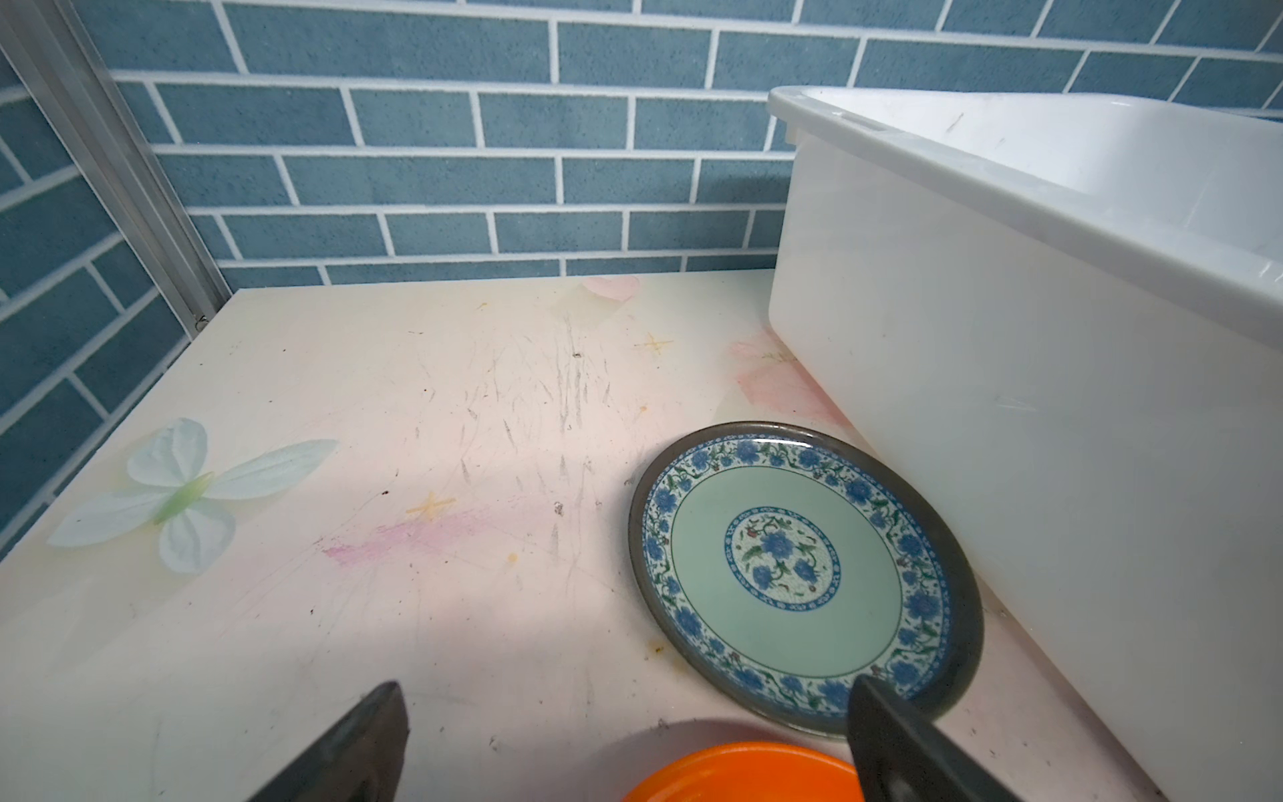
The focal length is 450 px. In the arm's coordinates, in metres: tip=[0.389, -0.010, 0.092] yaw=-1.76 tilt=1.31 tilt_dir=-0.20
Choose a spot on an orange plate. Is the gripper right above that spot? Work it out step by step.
Orange plate: at (746, 772)
Going straight down, the gripper lands: below the picture
Error right in the picture ≈ 0.043 m
Error up in the picture ≈ 0.005 m
Picture right, in the arm's axes = (cos(yaw), sin(yaw)) = (cos(-1.76), sin(-1.76)) = (-0.188, -0.982)
Picture up, in the arm's axes = (-sin(yaw), cos(yaw)) = (0.982, -0.188)
Move = error right × picture right + error up × picture up = 0.043 × (-0.188, -0.982) + 0.005 × (0.982, -0.188) = (-0.003, -0.043) m
Goal = tip + move = (0.389, -0.010) + (-0.003, -0.043) = (0.386, -0.053) m
Length of the move = √((-0.003)² + (-0.043)²) = 0.043 m
Lined up (within 0.02 m)? 0.043 ≥ 0.02, so no
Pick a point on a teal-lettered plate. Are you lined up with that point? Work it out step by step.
Teal-lettered plate: at (804, 572)
Going straight down, the gripper lands: below the picture
Error right in the picture ≈ 0.089 m
Error up in the picture ≈ 0.081 m
Picture right, in the arm's axes = (cos(yaw), sin(yaw)) = (cos(-1.76), sin(-1.76)) = (-0.188, -0.982)
Picture up, in the arm's axes = (-sin(yaw), cos(yaw)) = (0.982, -0.188)
Move = error right × picture right + error up × picture up = 0.089 × (-0.188, -0.982) + 0.081 × (0.982, -0.188) = (0.063, -0.103) m
Goal = tip + move = (0.389, -0.010) + (0.063, -0.103) = (0.452, -0.113) m
Length of the move = √(0.063² + (-0.103)²) = 0.121 m
Lined up (within 0.02 m)? 0.121 ≥ 0.02, so no
